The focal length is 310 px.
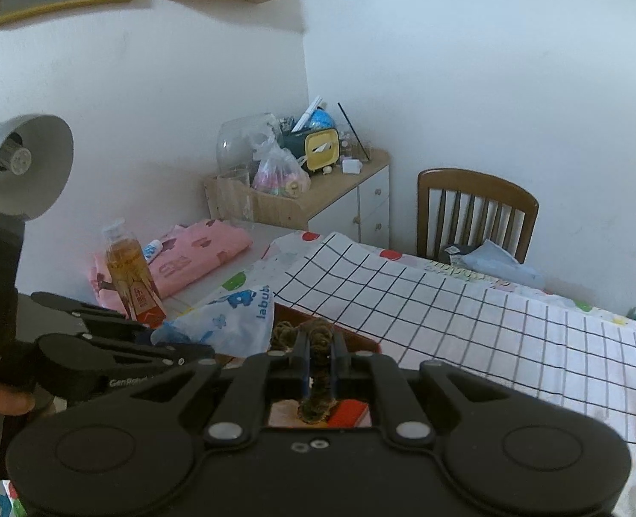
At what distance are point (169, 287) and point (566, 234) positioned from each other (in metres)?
1.246

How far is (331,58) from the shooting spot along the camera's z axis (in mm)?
1076

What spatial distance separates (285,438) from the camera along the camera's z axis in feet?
0.179

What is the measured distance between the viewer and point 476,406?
0.197 feet

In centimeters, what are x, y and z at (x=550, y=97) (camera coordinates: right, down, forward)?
(75.6, -53.1, 73.2)

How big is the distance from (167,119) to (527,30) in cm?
113.6

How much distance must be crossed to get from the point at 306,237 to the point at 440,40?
0.840 meters

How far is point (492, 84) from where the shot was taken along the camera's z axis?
2.718ft

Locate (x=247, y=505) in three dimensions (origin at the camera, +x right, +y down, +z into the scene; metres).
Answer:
(-0.011, 0.037, 0.037)

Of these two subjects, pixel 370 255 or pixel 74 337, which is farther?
pixel 370 255

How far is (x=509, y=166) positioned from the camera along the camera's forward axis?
931 millimetres

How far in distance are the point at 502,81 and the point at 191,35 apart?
0.974 meters

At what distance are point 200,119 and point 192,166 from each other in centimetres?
14.2

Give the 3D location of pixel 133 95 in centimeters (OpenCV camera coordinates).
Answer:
(-45.4, -40.4, 61.5)

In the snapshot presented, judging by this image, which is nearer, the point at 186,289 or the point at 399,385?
the point at 399,385

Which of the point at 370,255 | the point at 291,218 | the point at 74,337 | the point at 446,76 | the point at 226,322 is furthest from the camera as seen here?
the point at 446,76

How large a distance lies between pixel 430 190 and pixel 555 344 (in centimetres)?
83.9

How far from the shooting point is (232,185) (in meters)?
0.777

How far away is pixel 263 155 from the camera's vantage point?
2.407 ft

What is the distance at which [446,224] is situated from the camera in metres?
1.136

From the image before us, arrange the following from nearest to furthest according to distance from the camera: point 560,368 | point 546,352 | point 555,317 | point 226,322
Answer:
point 226,322 < point 560,368 < point 546,352 < point 555,317

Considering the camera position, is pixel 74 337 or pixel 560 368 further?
pixel 560 368

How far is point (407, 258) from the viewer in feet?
1.952
